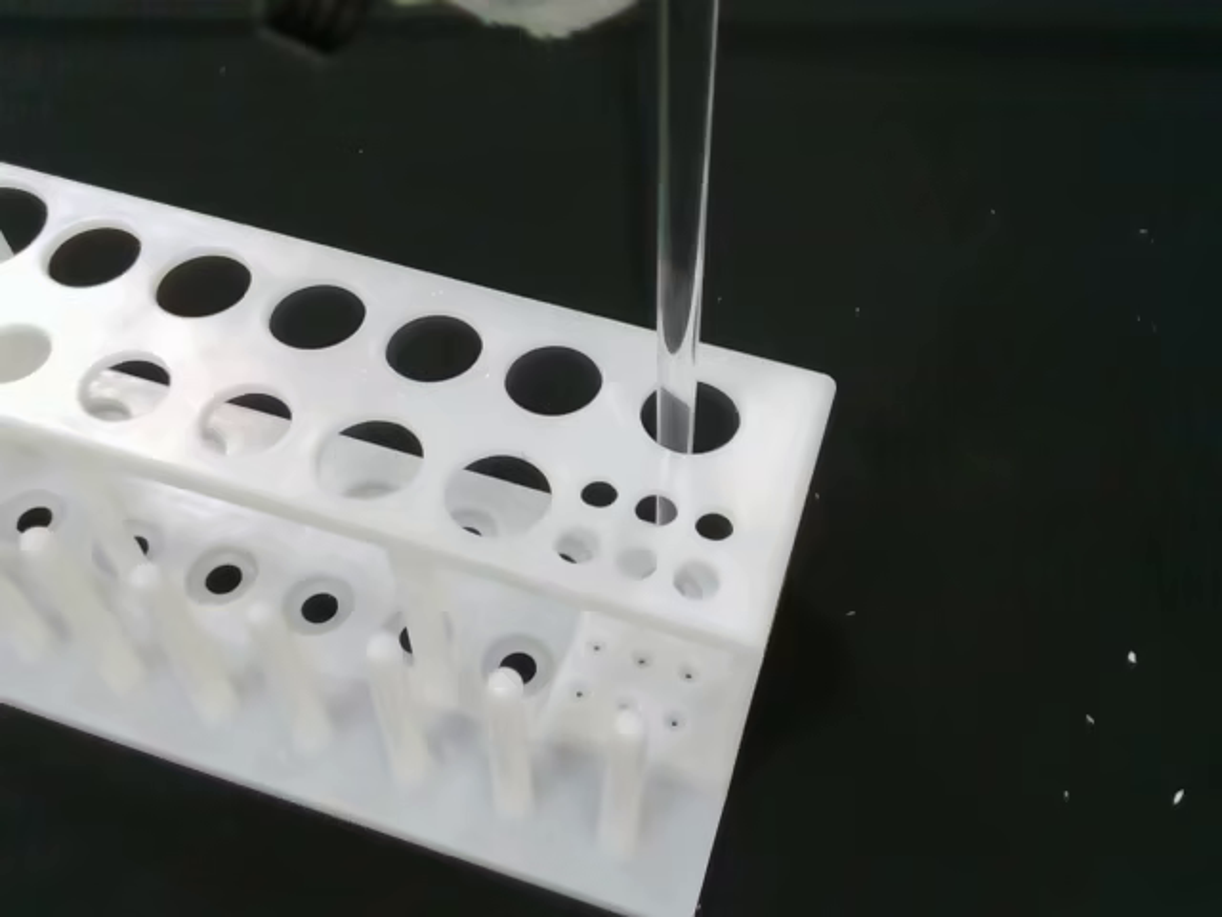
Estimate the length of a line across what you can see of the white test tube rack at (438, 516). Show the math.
Physical span ≈ 13.2 cm
Edges: (284, 795), (419, 272)
Apparent span = √((419 − 284)² + (795 − 272)²) = 540 px
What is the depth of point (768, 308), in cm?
39.0
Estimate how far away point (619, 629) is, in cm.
29.9
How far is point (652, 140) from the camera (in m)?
0.438
